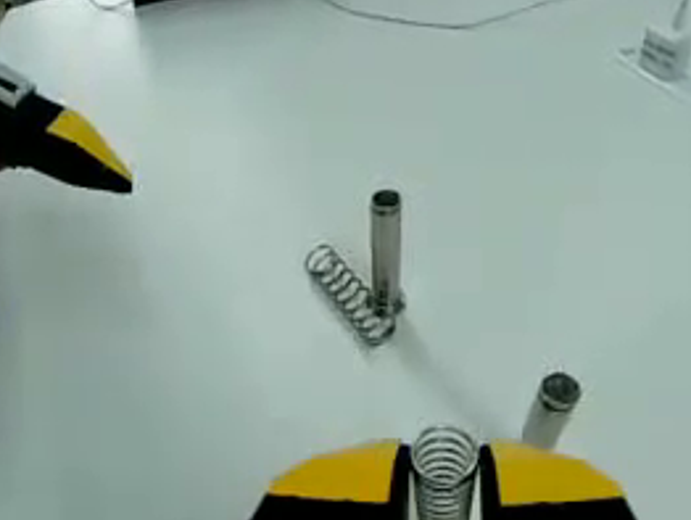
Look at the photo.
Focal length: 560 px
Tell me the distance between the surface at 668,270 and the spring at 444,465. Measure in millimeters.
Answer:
Around 187mm, point to point.
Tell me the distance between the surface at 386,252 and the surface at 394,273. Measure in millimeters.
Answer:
Around 13mm, point to point.
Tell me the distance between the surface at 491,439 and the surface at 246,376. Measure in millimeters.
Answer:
Around 97mm, point to point.
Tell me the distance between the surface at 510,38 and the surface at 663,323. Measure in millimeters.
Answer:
Around 321mm, point to point.
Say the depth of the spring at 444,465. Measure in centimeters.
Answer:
About 12.1cm.
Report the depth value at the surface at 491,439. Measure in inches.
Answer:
About 7.5in.
